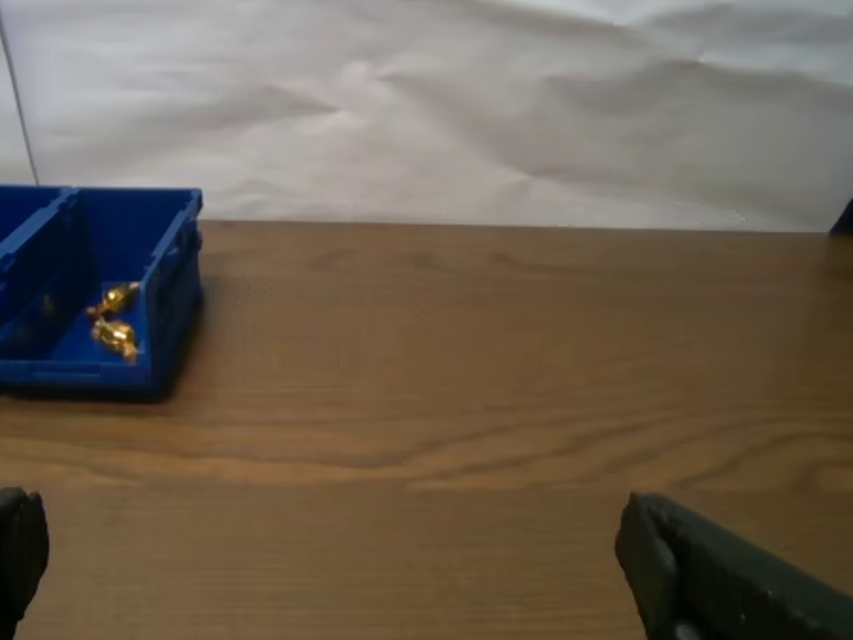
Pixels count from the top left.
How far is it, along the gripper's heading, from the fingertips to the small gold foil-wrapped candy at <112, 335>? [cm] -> 28.5
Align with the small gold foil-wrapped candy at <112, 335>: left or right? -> left
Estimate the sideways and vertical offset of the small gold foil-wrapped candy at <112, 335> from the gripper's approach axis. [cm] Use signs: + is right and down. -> (-16.0, 14.3)
